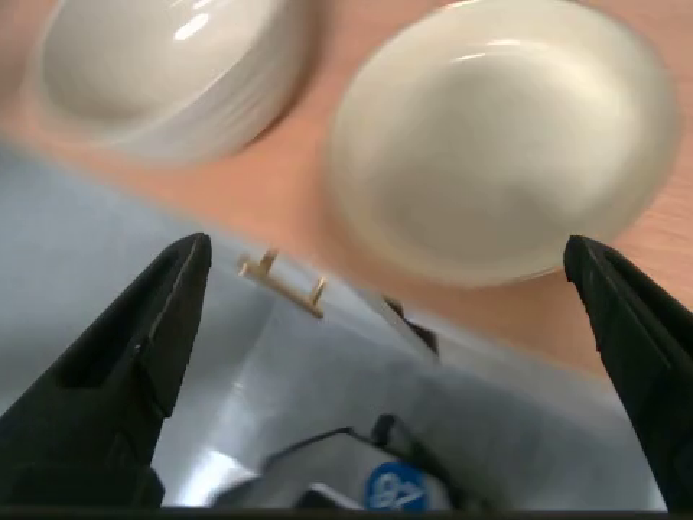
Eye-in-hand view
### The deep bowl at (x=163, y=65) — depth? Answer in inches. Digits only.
13.8

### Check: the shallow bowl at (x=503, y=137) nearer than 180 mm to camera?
No.

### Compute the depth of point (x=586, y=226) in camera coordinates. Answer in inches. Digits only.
8.0

